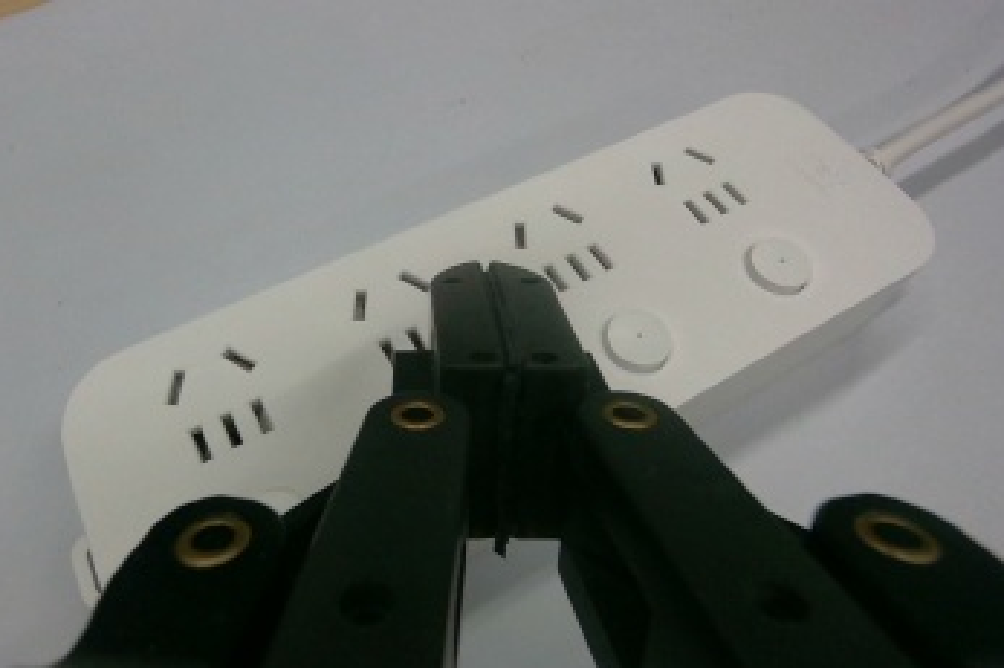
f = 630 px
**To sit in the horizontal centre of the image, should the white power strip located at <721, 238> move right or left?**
Left.

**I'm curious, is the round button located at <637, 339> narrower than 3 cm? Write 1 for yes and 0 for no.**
1

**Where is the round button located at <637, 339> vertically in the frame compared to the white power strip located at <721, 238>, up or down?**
Down.

